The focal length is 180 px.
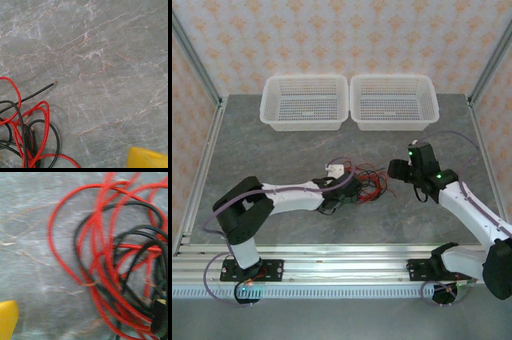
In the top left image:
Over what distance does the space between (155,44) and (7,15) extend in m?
0.223

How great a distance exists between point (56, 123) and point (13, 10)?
0.631 feet

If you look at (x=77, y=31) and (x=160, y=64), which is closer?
(x=160, y=64)

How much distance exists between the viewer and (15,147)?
0.719 ft

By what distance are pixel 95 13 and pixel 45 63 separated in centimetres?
9.6

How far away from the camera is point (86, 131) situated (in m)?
0.211

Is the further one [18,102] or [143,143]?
[18,102]

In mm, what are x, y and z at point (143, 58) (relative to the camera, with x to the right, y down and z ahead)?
(71, -31, 221)

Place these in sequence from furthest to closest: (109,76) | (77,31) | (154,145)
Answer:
(77,31) → (109,76) → (154,145)

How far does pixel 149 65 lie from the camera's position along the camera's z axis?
218 millimetres

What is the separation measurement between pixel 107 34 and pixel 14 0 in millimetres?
163

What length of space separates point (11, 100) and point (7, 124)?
1.30 inches

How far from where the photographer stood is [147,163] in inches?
2.98

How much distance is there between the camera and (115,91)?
217 millimetres

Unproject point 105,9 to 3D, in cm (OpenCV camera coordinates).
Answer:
(2.8, -10.1, 24.5)

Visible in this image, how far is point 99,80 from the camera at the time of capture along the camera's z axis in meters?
0.223

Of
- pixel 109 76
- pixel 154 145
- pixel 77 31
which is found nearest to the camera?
pixel 154 145

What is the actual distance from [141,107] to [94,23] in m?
0.126

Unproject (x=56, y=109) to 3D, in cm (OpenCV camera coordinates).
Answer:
(-3.5, 3.3, 22.3)

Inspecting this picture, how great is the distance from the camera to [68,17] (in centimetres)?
25.1

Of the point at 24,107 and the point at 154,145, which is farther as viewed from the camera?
the point at 24,107

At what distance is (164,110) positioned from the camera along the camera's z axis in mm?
204

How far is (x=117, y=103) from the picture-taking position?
0.213 m
